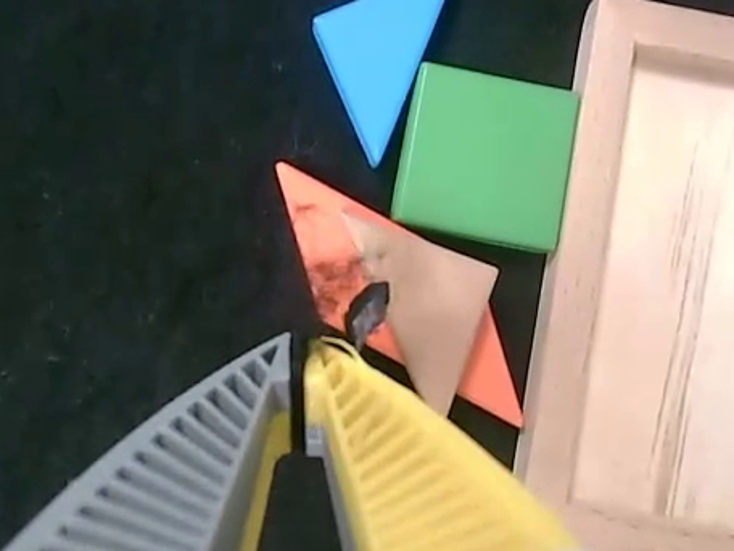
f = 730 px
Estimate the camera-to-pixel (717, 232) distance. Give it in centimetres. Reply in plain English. 16.2 cm or so.
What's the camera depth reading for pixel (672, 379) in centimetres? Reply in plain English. 16.0 cm from the camera.
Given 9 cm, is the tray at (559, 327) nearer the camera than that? no
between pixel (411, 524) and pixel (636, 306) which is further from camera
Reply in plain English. Pixel (636, 306).
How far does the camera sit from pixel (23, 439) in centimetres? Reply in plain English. I'd estimate 14.9 cm.
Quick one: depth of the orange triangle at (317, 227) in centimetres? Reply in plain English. The orange triangle at (317, 227) sits about 14.9 cm away.
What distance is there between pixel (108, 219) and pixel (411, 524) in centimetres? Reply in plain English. approx 9.6 cm
